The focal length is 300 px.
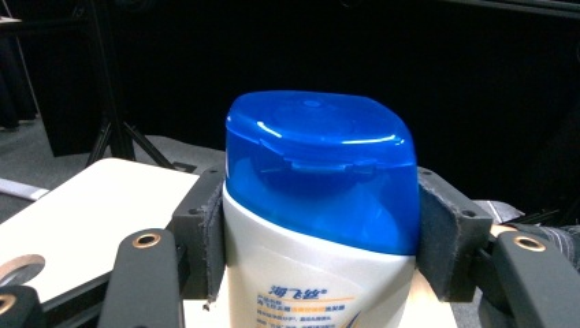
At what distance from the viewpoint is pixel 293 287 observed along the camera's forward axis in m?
0.072

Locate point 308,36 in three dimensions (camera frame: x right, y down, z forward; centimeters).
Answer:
(6.3, -44.5, 102.8)

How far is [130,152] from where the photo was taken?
146.4cm

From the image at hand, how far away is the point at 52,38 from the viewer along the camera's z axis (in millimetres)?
1168

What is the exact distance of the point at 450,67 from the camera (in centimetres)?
97.4

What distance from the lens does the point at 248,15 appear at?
3.430 ft

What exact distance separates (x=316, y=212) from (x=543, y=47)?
1189 millimetres

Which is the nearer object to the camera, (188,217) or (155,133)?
(188,217)

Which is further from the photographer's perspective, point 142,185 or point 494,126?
point 494,126

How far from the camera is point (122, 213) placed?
434 mm

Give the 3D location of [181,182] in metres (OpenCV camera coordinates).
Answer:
(-0.189, 0.032, 0.514)

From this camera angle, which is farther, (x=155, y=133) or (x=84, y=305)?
(x=155, y=133)

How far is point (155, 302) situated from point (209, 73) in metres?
1.237

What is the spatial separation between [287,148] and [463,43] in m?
1.095

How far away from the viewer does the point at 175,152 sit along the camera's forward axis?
4.994 ft

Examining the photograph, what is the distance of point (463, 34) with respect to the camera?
3.025 ft

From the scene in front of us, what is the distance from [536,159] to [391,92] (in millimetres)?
592

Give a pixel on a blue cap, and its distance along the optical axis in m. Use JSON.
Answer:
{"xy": [322, 167], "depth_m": 0.064}
